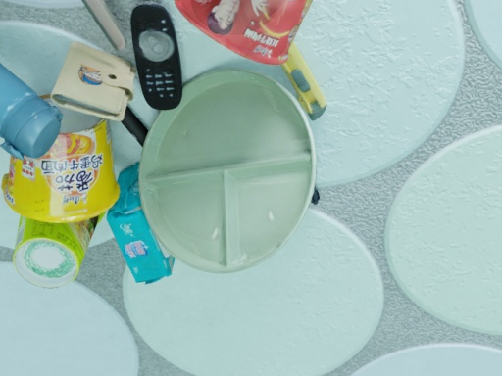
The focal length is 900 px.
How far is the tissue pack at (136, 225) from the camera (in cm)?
111.7
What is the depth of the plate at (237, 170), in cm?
100.7
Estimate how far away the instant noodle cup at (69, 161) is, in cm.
105.4
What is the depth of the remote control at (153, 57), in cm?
103.1
